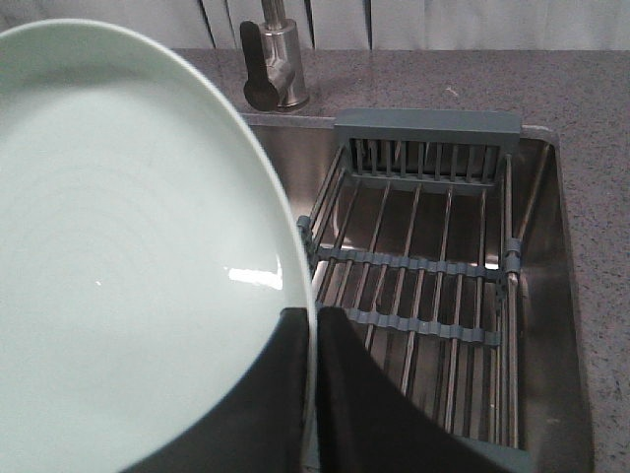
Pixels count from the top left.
Input: How far does point column 78, row 33 lie from the point of view of this shot in cm? Number only.
Output: 15.8
Input: does point column 588, row 218 exceed 22 cm in distance from the camera
(yes/no)
Output: yes
Input: Is the camera more than 8 cm away from the plate at column 129, row 227? (yes/no)
Output: yes
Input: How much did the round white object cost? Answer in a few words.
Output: Can't tell from the photo.
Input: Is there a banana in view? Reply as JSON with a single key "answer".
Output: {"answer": "no"}
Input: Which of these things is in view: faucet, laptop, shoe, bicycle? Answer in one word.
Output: Faucet
Input: Please compare point column 29, row 318 and point column 446, row 344 and say which is nearer to the camera.
Output: point column 29, row 318
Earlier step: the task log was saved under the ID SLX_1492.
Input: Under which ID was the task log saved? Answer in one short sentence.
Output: The task log was saved under the ID SLX_1492.
